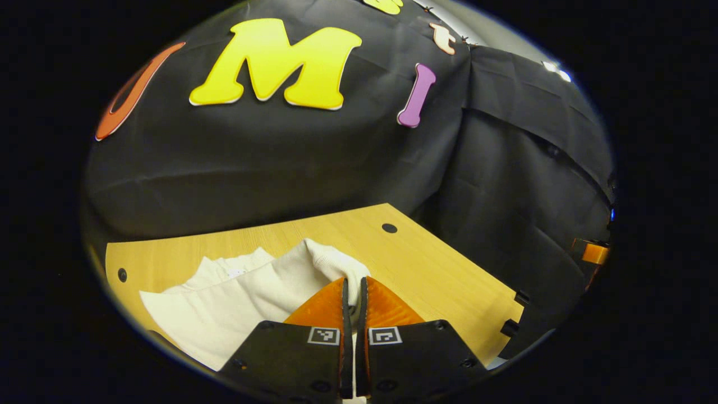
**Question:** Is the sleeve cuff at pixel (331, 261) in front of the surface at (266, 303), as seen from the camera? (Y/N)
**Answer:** Y

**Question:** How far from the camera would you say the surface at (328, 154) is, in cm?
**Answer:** Around 44.6 centimetres.

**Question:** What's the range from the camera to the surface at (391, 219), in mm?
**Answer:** I'd estimate 620 millimetres.

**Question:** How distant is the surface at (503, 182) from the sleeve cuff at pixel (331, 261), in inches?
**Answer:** ~34.6 inches

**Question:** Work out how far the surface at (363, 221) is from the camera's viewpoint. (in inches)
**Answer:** Close to 22.5 inches.

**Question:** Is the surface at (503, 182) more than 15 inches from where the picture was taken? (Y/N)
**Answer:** Y

